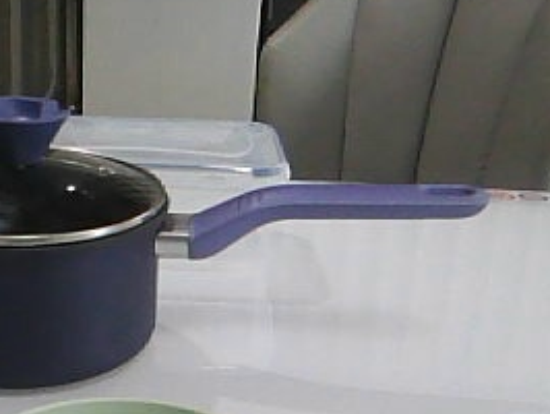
camera range to the point at (520, 390): 59.1 centimeters.
the point at (288, 73) depth (from camera): 159.7 centimeters.
the point at (325, 203) distance from viewpoint: 57.1 centimeters.
